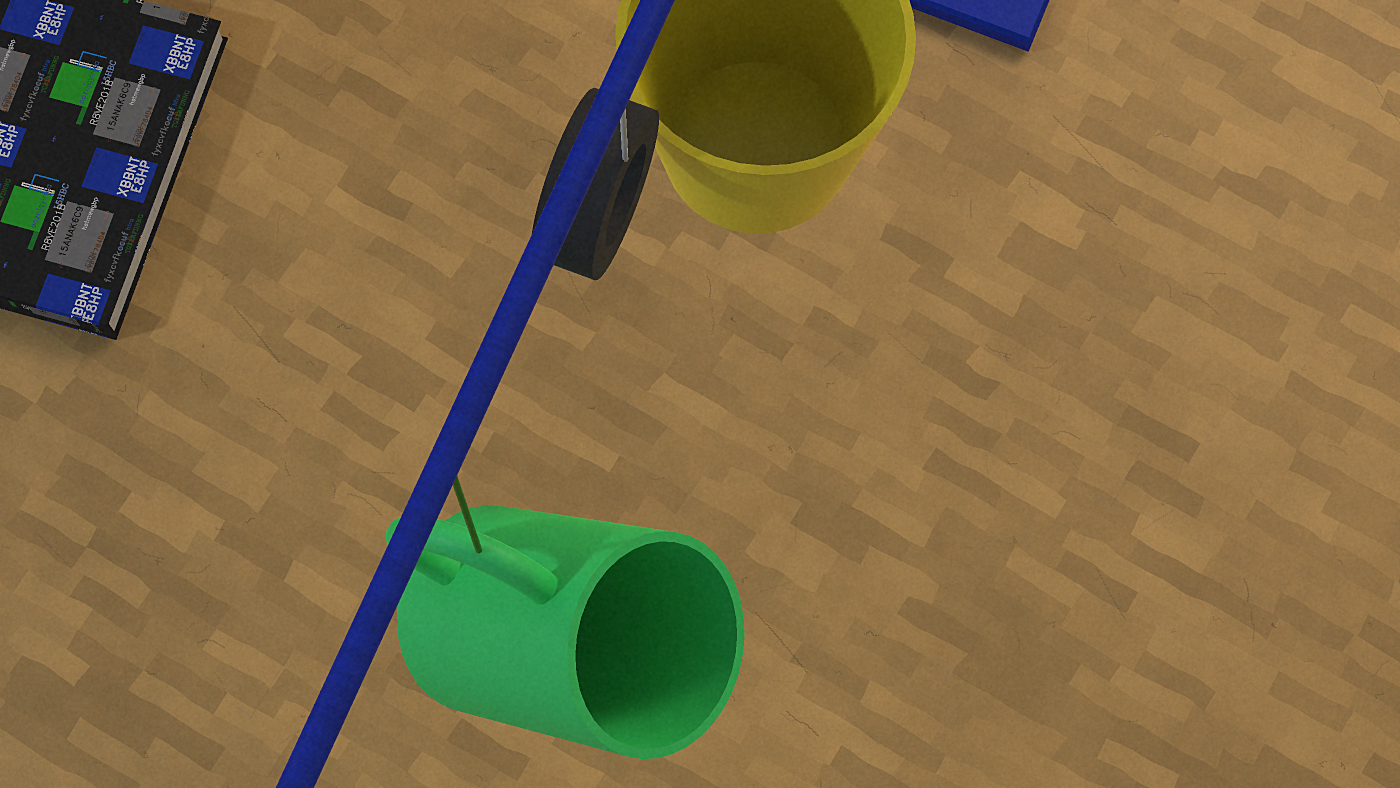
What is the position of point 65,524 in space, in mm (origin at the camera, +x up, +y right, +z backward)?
(-58, -280, -1055)

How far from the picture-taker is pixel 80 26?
1.105 metres

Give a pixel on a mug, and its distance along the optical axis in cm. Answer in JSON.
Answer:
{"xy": [530, 617], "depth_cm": 70.0}

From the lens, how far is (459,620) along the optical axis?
727mm

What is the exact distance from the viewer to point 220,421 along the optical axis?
42.09 inches

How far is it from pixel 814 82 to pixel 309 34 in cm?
39.3

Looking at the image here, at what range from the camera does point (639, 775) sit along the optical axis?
3.360 ft

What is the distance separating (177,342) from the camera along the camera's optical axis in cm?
108.0

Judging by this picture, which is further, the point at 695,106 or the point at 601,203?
the point at 695,106

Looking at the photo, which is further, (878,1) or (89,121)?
(89,121)

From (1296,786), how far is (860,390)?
255 mm

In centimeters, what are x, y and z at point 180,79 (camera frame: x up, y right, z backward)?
(14.4, -23.8, -109.8)

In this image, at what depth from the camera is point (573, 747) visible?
1.028m

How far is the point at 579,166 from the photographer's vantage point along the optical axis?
609 mm

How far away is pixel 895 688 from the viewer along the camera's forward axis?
3.400ft

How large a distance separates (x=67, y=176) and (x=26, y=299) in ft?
0.199

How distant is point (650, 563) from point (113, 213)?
17.13 inches

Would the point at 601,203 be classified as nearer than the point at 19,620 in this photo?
Yes
